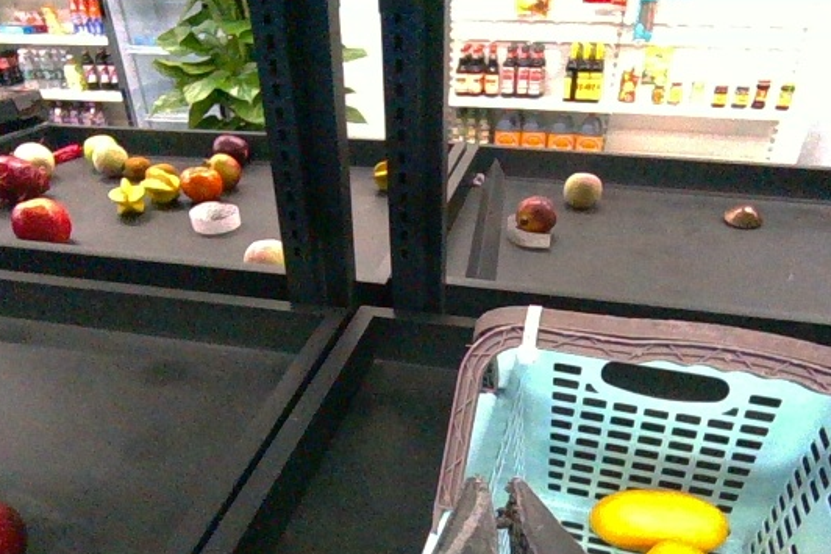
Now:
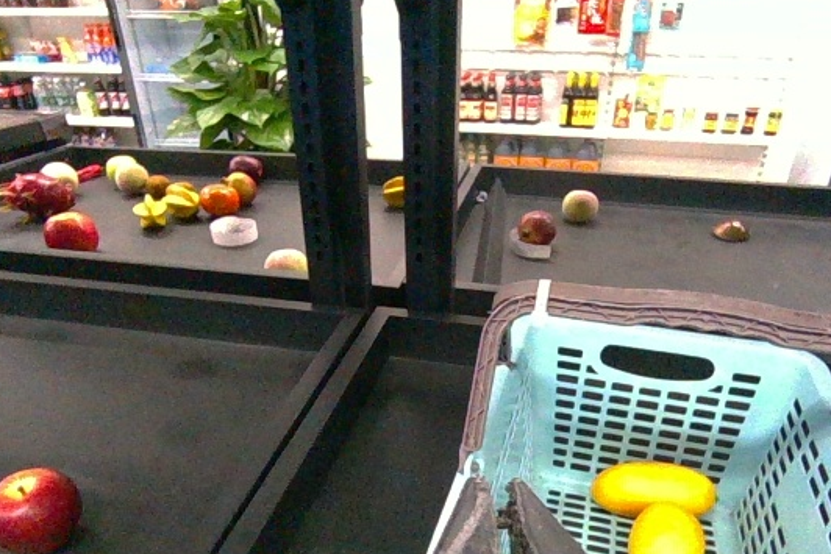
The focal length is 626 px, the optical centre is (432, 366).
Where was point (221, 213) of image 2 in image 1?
[202, 198]
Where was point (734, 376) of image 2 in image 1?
[752, 399]
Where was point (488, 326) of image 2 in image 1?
[467, 361]
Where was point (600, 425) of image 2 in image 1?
[600, 447]
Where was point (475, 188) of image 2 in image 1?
[472, 170]
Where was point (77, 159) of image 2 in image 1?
[54, 139]
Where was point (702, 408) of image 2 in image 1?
[714, 432]
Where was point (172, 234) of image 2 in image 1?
[151, 222]
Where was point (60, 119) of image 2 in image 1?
[35, 96]
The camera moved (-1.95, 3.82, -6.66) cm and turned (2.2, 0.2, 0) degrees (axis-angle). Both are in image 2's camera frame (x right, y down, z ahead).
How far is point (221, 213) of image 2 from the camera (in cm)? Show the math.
In image 1: (202, 198)
Lens distortion: small
With the camera's turn undone = (202, 198) rotated by (-2.2, -0.2, 0) degrees = (202, 223)
Shift in x = 202 - 221 = -19 px
Pixels from centre = 202 - 432 = -230 px
Depth = (focal length * move right - pixels from centre * move ahead) / shift = (626 * (-1.95) - (-230) * (-6.66)) / (-19) = (-1220.7 - 1531.8) / (-19) = -2752.5 / (-19) = 144.9 cm
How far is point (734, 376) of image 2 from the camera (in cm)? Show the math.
In image 1: (752, 399)
Lens distortion: small
With the camera's turn undone = (752, 399) rotated by (-2.2, -0.2, 0) degrees = (750, 423)
Shift in y = 423 - 376 = 47 px
Pixels from centre = 423 - 366 = 57 px
Depth = (focal length * move down - pixels from centre * move ahead) / shift = (626 * 3.82 - 57 * (-6.66)) / 47 = (2391.32 - (-379.62)) / 47 = 2770.94 / 47 = 59.0 cm
